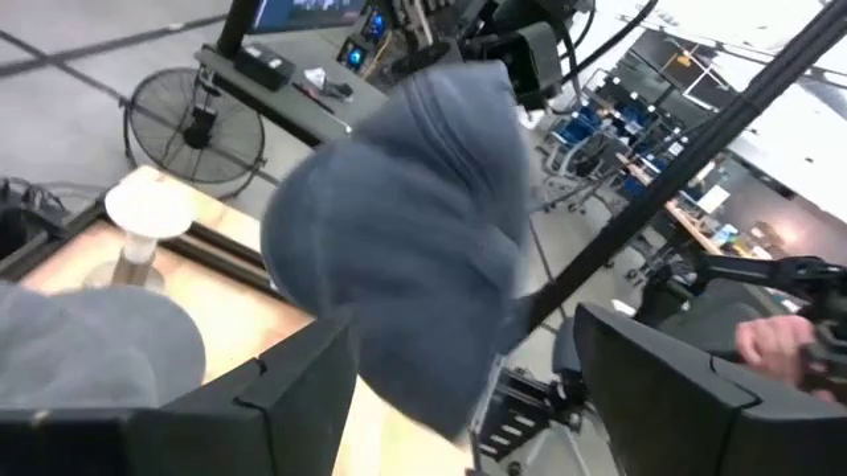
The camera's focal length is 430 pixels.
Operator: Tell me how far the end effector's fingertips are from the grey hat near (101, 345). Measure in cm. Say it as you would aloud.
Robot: Thirty-two centimetres.
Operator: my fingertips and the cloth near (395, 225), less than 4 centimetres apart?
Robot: No.
